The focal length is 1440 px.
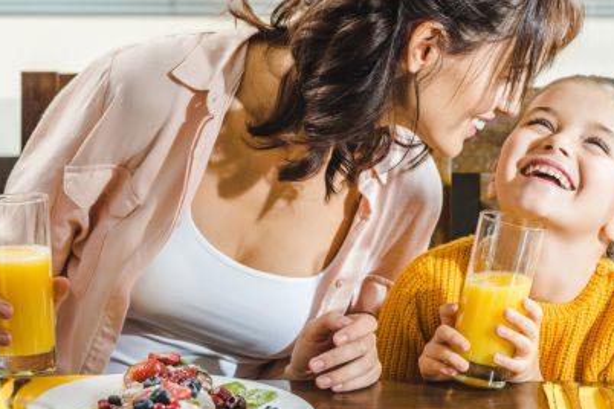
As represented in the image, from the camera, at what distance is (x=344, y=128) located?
1914 millimetres

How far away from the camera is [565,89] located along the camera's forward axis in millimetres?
2014

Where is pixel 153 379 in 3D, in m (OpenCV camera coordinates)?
(-0.16, 0.18, 1.49)

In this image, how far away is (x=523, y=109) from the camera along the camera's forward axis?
2080 millimetres

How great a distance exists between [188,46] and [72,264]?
0.35 metres

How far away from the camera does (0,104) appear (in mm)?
2499

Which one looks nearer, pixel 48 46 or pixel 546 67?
pixel 546 67

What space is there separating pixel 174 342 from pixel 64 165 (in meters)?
0.31

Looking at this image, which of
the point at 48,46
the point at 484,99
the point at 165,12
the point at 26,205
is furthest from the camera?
the point at 165,12

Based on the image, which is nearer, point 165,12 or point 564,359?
point 564,359

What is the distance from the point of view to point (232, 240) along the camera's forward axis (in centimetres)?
202

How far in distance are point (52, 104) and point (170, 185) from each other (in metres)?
0.21

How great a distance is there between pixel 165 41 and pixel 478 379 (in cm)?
66

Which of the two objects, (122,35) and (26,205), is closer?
(26,205)

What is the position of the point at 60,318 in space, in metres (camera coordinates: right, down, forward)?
(-0.34, 0.16, 2.01)

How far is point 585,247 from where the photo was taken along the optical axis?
2.03 metres

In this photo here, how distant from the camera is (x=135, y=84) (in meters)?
1.93

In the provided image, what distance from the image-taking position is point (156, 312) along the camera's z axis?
1998 millimetres

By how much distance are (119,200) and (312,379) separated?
1.32 feet

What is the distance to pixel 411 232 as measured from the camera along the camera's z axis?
2.11 metres

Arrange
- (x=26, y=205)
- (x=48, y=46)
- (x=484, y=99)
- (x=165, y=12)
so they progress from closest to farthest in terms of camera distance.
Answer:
1. (x=26, y=205)
2. (x=484, y=99)
3. (x=48, y=46)
4. (x=165, y=12)

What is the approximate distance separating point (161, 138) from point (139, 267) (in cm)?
18

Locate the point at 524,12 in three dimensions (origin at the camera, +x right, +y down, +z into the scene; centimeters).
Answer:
(28, -25, 184)
